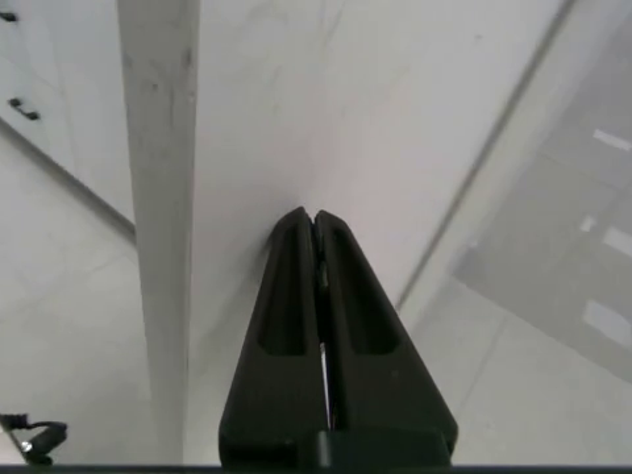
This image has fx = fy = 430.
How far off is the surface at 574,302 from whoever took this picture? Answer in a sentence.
From the viewpoint of this photo, the surface at 574,302 is 110.2 centimeters away.
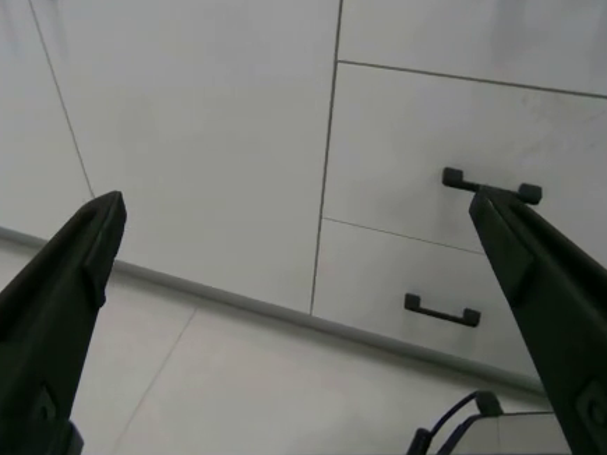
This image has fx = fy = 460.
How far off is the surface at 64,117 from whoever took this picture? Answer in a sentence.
From the viewpoint of this photo, the surface at 64,117 is 65.3 centimeters away.
